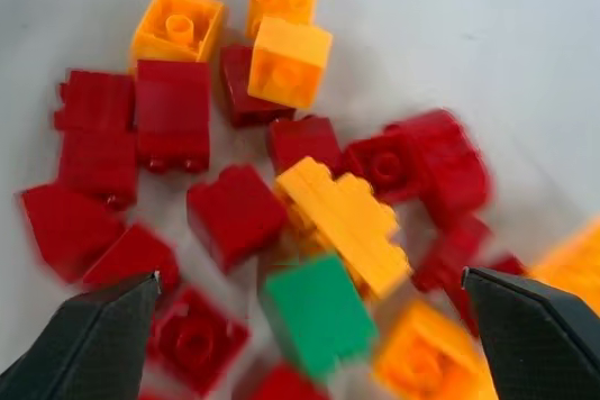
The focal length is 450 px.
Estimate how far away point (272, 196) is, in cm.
16.7
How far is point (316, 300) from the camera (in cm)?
15.1
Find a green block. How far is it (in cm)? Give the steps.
Location: (323, 325)
Opposite edges: (292, 269), (341, 361)
Apparent size = √((341 - 292)² + (361 - 269)²) = 104 px
Physical size ≈ 3.5 cm
Depth = focal length · physical size / apparent size = 450 · 3.5 / 104 = 15.1 cm
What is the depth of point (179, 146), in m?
0.17
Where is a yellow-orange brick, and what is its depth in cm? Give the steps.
Location: (290, 58)
Opposite edges: (279, 102), (297, 25)
Apparent size = √((297 - 279)² + (102 - 25)²) = 79 px
Physical size ≈ 3.1 cm
Depth = focal length · physical size / apparent size = 450 · 3.1 / 79 = 17.7 cm
